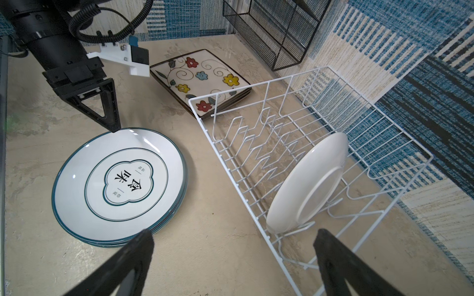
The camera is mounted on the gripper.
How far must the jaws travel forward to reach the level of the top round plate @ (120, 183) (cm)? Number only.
19.2
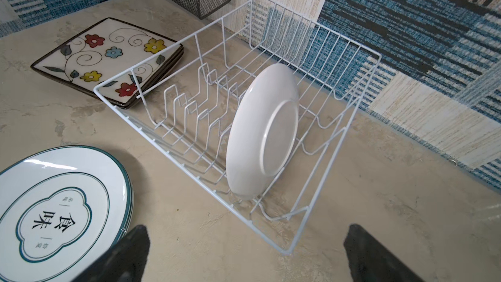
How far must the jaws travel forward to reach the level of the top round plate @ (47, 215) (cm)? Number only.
14.3
